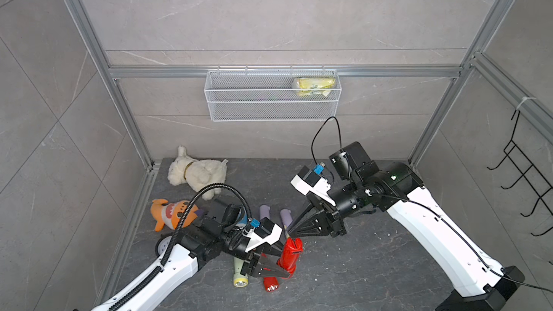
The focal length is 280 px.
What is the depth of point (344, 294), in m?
0.868
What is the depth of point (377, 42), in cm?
87.8
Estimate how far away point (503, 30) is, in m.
0.819
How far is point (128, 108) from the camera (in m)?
1.054
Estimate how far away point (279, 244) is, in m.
0.627
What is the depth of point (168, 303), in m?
0.854
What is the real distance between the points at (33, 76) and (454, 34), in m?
1.175
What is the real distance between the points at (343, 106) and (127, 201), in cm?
92.8
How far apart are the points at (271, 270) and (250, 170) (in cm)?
67.1
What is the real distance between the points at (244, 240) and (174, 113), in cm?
68.6
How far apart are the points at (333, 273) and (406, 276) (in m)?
0.233
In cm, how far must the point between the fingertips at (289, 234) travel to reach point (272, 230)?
3.8
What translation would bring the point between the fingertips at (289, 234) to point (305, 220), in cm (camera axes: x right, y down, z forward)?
3.0, -3.0, -2.3
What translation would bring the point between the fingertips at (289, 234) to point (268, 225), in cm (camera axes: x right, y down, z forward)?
-4.2, -2.1, -1.2
